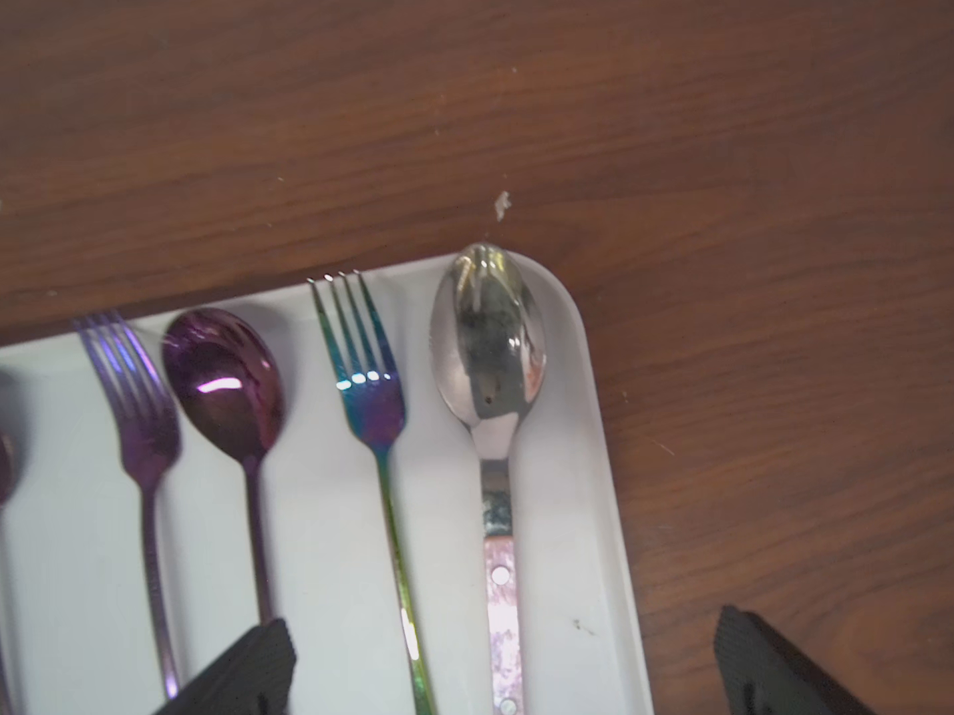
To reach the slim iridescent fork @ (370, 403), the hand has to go left.
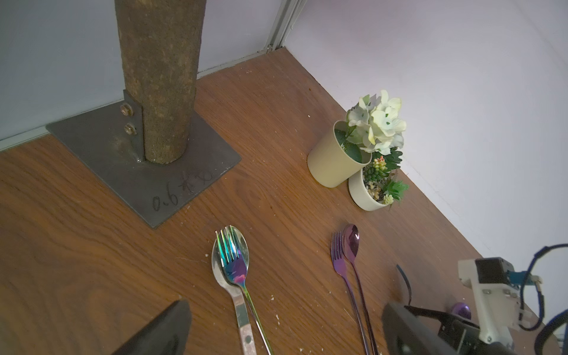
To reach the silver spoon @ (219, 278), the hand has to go left.
